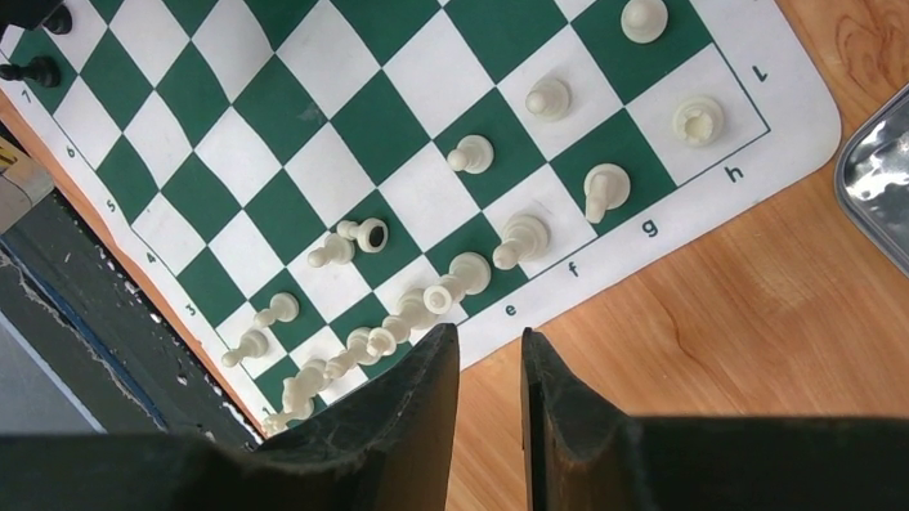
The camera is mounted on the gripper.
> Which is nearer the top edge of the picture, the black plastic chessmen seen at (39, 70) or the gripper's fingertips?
the black plastic chessmen seen at (39, 70)
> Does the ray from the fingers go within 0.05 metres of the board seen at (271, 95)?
no
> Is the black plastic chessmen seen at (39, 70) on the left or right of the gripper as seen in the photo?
left
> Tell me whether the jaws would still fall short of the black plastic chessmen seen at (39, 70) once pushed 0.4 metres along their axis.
no
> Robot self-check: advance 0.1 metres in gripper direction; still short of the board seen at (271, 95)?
yes
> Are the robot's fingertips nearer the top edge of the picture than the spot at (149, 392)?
yes
